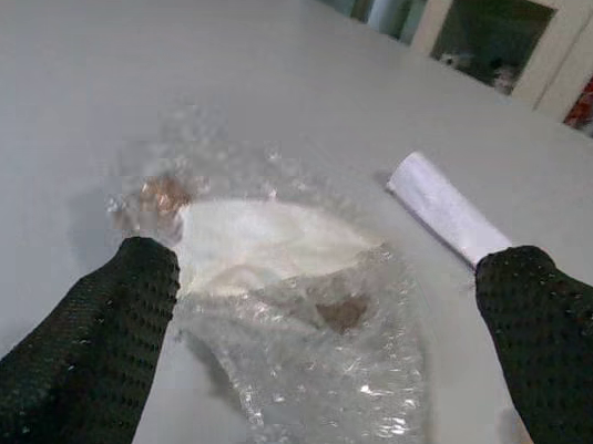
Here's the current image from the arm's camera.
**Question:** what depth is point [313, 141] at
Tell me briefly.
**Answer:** Roughly 13.4 inches.

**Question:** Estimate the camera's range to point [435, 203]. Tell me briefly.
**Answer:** Approximately 11.0 inches.

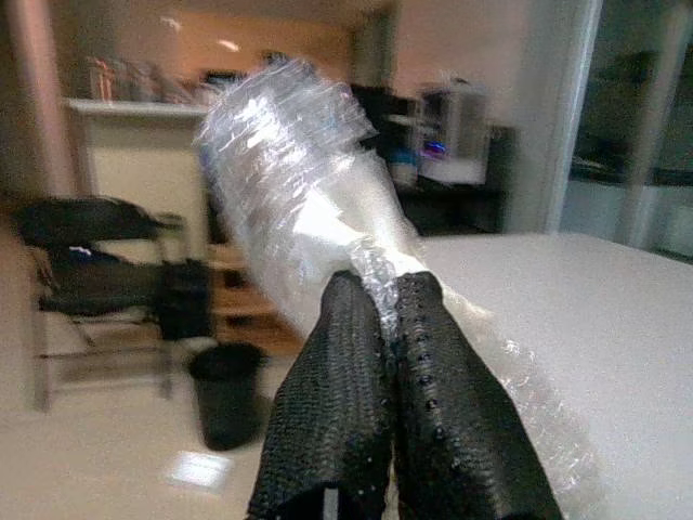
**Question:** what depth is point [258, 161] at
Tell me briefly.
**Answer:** Roughly 5.2 inches.

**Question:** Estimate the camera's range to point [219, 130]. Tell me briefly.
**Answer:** Approximately 5.5 inches.

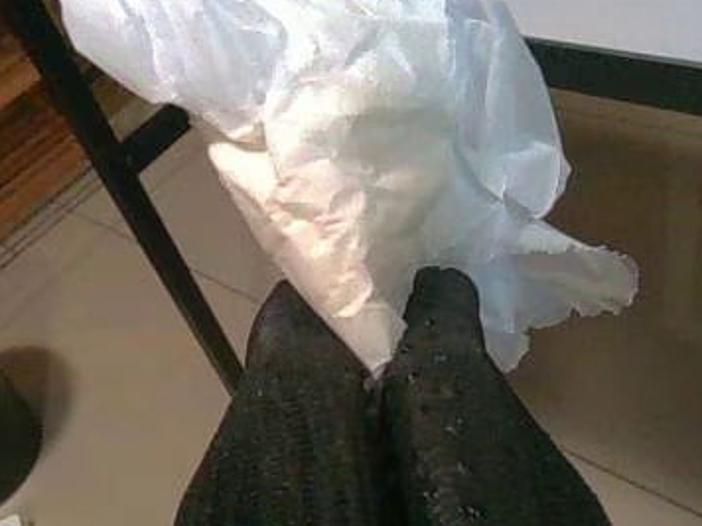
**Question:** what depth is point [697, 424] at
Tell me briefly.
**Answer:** Roughly 35.5 inches.

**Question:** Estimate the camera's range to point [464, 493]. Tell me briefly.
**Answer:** Approximately 2.4 inches.

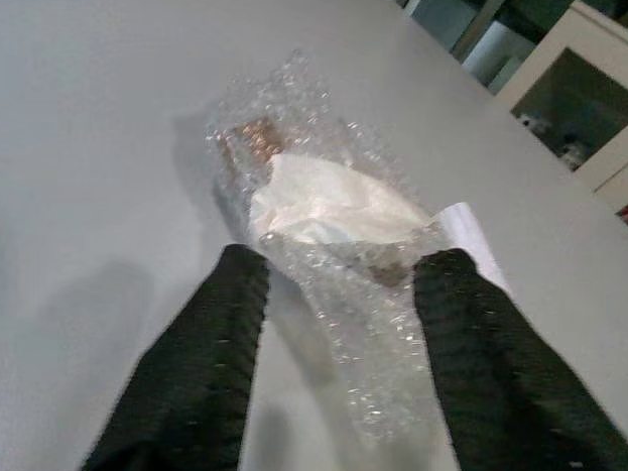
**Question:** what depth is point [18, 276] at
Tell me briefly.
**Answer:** Roughly 4.8 inches.

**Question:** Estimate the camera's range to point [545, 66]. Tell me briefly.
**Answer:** Approximately 37.2 inches.

